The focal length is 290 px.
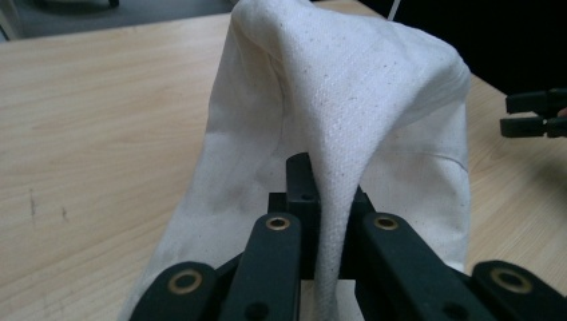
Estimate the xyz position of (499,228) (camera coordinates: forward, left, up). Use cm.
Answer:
(30.3, -23.0, -7.2)

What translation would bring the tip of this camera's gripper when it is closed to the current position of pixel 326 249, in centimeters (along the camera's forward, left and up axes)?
(-3.2, -0.2, -1.8)

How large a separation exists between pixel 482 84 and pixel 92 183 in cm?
59.5

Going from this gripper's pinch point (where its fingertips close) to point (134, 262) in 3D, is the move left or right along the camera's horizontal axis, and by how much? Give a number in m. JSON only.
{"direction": "left", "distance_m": 0.126}

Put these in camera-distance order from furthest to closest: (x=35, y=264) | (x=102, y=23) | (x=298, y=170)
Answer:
(x=102, y=23), (x=35, y=264), (x=298, y=170)

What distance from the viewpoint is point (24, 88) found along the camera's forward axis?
326 mm

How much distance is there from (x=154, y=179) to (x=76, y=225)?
0.071 metres

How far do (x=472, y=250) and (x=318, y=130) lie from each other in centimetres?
27.5

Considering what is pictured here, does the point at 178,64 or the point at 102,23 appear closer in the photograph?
the point at 178,64

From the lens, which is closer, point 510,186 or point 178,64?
point 510,186

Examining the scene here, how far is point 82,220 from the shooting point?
24.0cm

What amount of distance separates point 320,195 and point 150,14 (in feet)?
6.089

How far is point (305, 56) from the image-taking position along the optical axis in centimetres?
10.5

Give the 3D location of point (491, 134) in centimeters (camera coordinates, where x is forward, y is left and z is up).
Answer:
(41.0, -29.9, 3.6)

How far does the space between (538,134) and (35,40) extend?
638 mm

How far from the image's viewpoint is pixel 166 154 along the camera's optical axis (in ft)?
0.976

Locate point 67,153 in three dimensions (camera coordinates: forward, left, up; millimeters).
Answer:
(280, 209, 7)

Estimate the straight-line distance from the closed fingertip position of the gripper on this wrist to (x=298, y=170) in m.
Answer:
0.012

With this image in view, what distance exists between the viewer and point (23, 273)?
0.209m

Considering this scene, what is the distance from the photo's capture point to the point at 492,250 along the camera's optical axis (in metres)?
0.284

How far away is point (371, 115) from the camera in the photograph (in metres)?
0.094

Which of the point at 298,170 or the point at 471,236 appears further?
the point at 471,236

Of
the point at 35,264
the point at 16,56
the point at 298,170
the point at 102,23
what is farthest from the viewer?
the point at 102,23

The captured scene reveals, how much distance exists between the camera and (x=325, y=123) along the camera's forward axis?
0.091 metres

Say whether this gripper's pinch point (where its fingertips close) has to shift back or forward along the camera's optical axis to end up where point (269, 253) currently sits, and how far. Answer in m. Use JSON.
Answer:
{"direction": "back", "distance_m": 0.051}

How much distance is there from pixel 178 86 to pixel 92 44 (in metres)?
0.149

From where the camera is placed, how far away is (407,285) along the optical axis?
5.3cm
